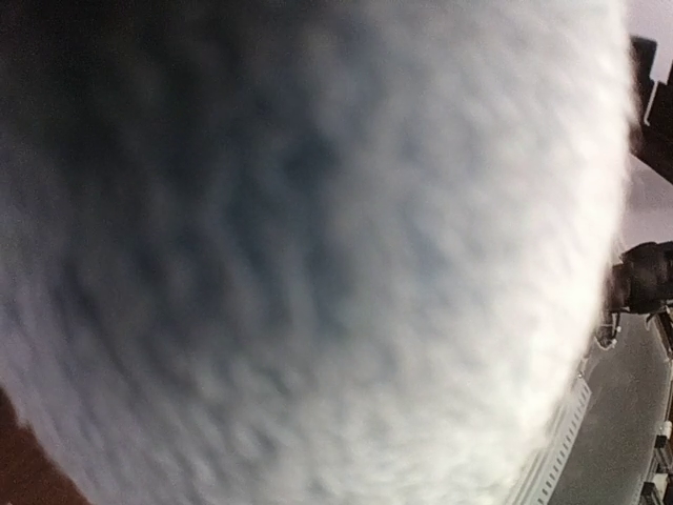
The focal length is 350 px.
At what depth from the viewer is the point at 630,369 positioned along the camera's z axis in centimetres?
47.5

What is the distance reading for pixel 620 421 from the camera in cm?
43.3

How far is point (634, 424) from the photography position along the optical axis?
1.492ft

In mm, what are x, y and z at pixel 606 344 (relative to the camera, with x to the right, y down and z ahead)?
(413, 128, 447)

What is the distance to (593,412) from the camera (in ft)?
1.306

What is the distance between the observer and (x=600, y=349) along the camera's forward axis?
436 mm

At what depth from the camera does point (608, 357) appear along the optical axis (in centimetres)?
44.3

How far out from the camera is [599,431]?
1.304ft

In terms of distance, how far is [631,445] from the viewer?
1.442 ft

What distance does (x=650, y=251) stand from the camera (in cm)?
33.7
